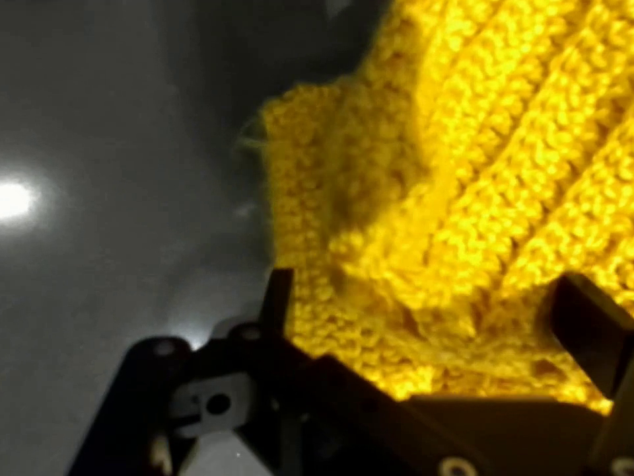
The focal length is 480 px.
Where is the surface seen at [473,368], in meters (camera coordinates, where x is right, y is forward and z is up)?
(0.050, 0.153, -0.042)

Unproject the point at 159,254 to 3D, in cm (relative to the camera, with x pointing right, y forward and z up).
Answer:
(-6.1, 19.1, -0.6)

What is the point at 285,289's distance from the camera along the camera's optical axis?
0.457ft

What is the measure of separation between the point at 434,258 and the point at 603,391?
0.191 ft

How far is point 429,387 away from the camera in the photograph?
0.162 metres

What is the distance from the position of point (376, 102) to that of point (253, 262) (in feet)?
0.268

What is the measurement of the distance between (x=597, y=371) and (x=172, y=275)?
0.149 m

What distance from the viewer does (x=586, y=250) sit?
5.62 inches

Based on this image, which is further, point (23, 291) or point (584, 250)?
point (23, 291)

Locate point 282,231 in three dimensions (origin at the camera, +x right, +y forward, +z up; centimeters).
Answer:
(-1.2, 16.7, 0.2)

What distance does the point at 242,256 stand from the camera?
19.0 cm

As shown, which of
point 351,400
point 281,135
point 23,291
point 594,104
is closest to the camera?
point 351,400

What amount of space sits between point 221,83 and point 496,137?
0.097 metres

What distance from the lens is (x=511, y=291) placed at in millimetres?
146

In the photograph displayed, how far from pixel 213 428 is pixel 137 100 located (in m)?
0.120

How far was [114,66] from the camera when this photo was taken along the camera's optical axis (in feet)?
0.574

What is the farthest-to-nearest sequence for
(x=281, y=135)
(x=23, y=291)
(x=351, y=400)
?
(x=23, y=291) → (x=281, y=135) → (x=351, y=400)

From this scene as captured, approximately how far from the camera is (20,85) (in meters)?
0.177

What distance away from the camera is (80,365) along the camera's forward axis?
20.2 cm

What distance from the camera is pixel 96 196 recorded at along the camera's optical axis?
0.186m

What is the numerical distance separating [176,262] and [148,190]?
0.030 m

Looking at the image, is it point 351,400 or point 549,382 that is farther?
point 549,382

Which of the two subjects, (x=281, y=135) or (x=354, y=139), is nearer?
(x=354, y=139)
